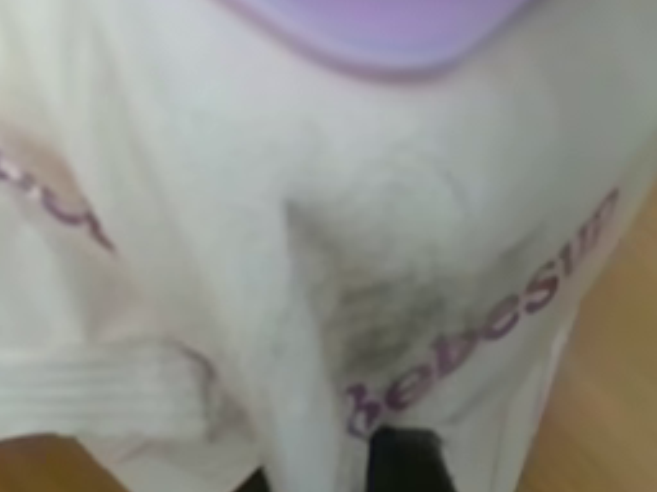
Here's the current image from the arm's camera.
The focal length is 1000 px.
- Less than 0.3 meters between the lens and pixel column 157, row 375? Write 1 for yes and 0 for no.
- 1
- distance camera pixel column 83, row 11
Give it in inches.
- 4.0 inches
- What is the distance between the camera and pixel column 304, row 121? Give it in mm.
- 94 millimeters
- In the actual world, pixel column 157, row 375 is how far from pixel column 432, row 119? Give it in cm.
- 5.3 centimeters
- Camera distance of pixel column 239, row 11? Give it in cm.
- 9.7 centimeters
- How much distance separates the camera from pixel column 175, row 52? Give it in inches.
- 3.8 inches
